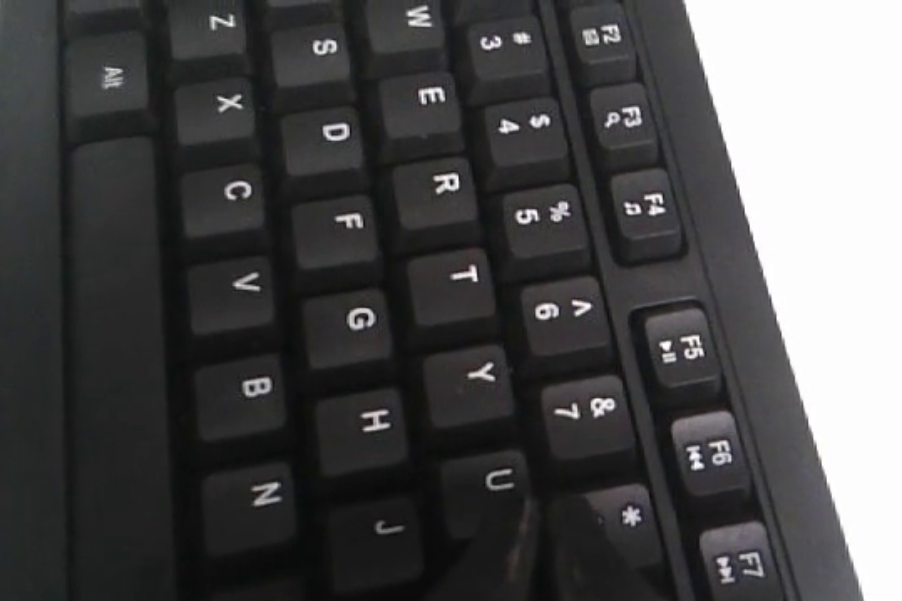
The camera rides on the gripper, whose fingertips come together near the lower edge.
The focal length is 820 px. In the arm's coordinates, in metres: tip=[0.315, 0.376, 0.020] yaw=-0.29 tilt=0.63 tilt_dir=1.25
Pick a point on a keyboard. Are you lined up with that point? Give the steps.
Keyboard: pixel (407, 260)
Spot straight below the gripper: (537, 599)
Offset right in the image ≈ -0.024 m
Offset up in the image ≈ 0.059 m
Image right, in the arm's axes = (cos(yaw), sin(yaw)) = (cos(-0.29), sin(-0.29)) = (0.958, -0.286)
Image up, in the arm's axes = (-sin(yaw), cos(yaw)) = (0.286, 0.958)
Move = offset right × image right + offset up × image up = -0.024 × (0.958, -0.286) + 0.059 × (0.286, 0.958) = (-0.006, 0.063) m
Goal = tip + move = (0.315, 0.376) + (-0.006, 0.063) = (0.309, 0.439) m
Distance to move = √((-0.006)² + 0.063²) = 0.063 m
Lined up (within 0.02 m)? 0.063 ≥ 0.02, so no
